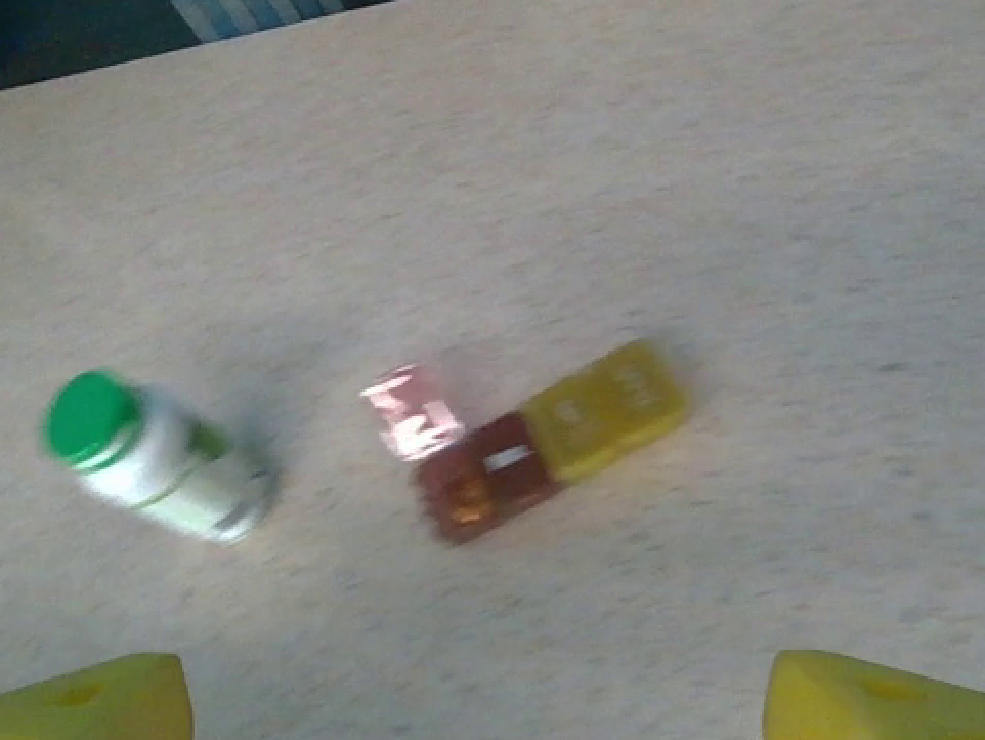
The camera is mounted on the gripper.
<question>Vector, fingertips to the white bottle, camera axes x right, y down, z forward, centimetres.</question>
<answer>(-13.1, -0.9, 23.6)</answer>
